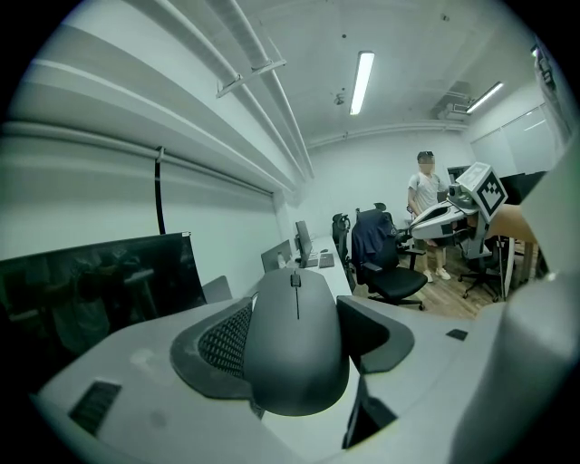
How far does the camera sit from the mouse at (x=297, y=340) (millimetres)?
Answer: About 61 millimetres from the camera.
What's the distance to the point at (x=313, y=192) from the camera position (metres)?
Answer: The camera is 3.062 metres from the point at (x=313, y=192).
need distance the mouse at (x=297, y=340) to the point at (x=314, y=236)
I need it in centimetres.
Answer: I'd say 305.5 centimetres.
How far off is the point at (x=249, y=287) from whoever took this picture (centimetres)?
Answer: The depth is 118.0 centimetres.
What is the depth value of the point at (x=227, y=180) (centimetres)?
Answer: About 119.9 centimetres from the camera.
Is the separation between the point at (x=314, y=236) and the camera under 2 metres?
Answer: no
